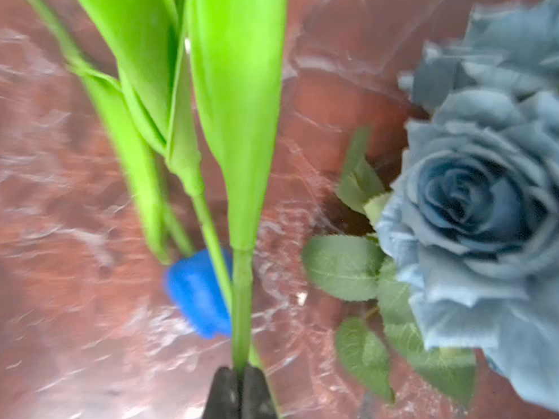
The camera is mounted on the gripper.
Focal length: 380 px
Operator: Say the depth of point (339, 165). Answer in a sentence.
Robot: That's 22.5 centimetres.
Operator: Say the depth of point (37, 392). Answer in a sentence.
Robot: That's 21.3 centimetres.
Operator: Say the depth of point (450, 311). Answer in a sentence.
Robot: That's 15.8 centimetres.
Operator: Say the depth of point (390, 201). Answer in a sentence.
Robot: That's 18.1 centimetres.
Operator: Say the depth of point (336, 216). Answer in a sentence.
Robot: That's 22.7 centimetres.
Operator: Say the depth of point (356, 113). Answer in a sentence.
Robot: That's 22.5 centimetres.
